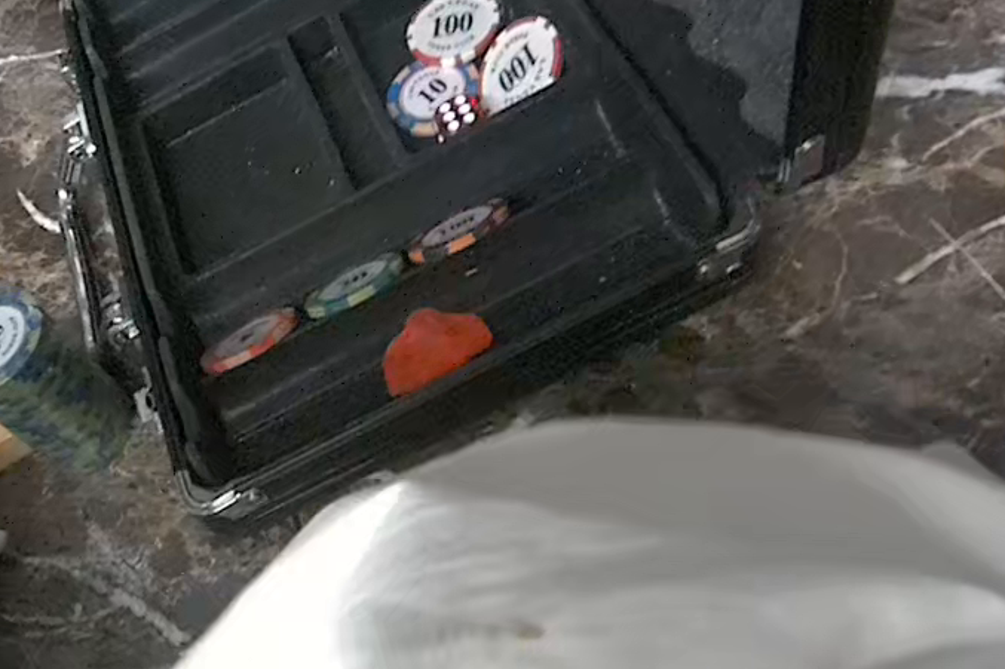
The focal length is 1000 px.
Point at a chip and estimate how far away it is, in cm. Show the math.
Position in the image: (270, 325)
Endpoints: (203, 370), (294, 313)
Size in the image = sqrt((294 - 203)**2 + (370 - 313)**2) = 107 px
Physical size ~ 3.8 cm
Distance from the camera = focal length * physical size / size in the image = 1000 * 3.8 / 107 = 35.5 cm
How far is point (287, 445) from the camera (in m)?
0.349
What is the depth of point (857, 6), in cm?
25.3
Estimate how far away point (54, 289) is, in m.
0.448
